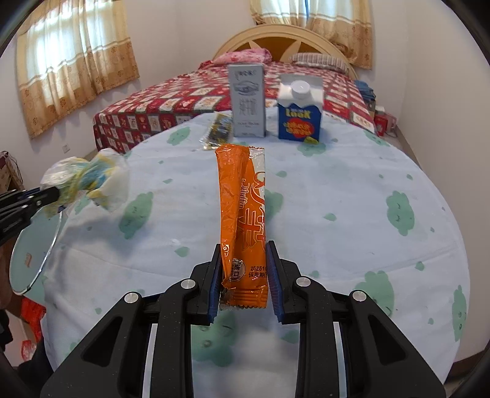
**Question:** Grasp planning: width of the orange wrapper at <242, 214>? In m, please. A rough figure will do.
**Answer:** 0.03

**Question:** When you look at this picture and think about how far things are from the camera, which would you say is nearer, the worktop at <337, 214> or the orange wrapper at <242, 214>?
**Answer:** orange wrapper

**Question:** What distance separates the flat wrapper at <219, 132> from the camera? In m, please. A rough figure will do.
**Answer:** 0.31

